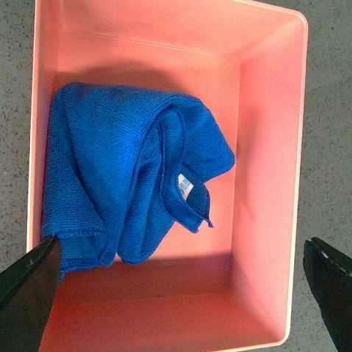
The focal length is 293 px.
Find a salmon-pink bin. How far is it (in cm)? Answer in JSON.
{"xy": [270, 146], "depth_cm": 29.9}
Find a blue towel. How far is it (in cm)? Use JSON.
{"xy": [127, 179], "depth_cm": 26.1}
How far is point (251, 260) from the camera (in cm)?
32.4
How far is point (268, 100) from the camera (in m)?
0.306
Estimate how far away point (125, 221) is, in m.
0.288
